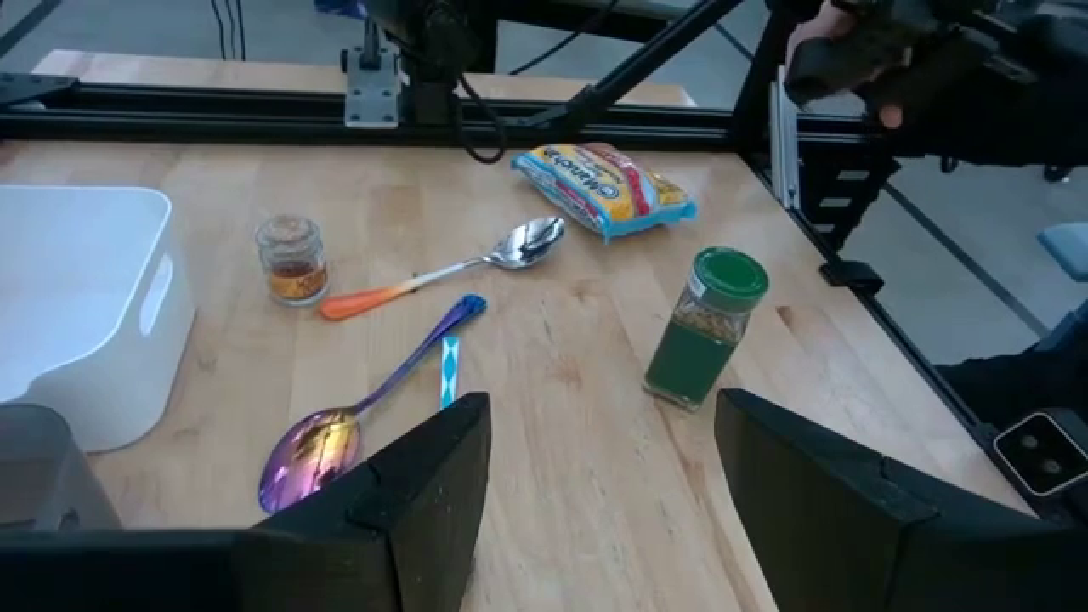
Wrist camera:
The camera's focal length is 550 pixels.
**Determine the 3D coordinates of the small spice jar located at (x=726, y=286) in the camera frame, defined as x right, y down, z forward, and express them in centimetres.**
(10.0, -1.4, 30.8)

